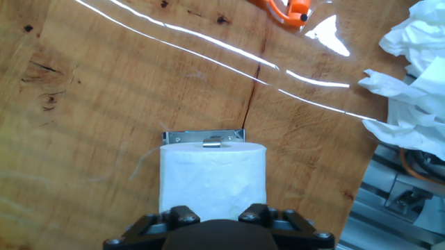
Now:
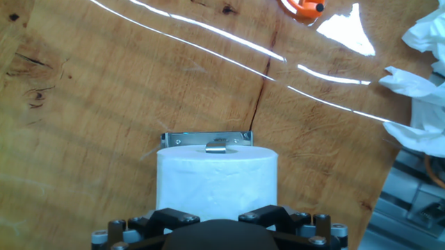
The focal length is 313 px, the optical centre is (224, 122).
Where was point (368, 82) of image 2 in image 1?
[349, 84]
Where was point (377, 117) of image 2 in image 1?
[358, 115]
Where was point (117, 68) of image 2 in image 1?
[122, 73]
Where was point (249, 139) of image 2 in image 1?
[241, 137]
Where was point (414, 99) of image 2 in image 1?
[390, 99]
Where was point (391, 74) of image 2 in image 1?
[369, 76]
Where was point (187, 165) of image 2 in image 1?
[187, 158]
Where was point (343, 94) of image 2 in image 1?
[325, 95]
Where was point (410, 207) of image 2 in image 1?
[388, 196]
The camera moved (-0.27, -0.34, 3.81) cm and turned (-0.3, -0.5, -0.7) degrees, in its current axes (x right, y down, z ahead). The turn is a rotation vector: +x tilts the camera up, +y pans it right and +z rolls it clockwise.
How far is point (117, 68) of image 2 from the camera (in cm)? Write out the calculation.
Match in image 1: (122, 73)
Lens distortion: small
With the camera's turn undone = (122, 73) rotated by (0.3, 0.5, 0.7) degrees = (126, 70)
Disparity in x = 126 − 117 = 9 px, too small to triangulate
Estimated depth ≈ 35.0 cm
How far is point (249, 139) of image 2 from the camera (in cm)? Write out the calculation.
Match in image 1: (241, 137)
Lens distortion: small
With the camera's turn undone = (241, 137) rotated by (0.3, 0.5, 0.7) degrees = (244, 136)
Disparity in x = 244 − 249 = -5 px, too small to triangulate
Estimated depth ≈ 34.8 cm
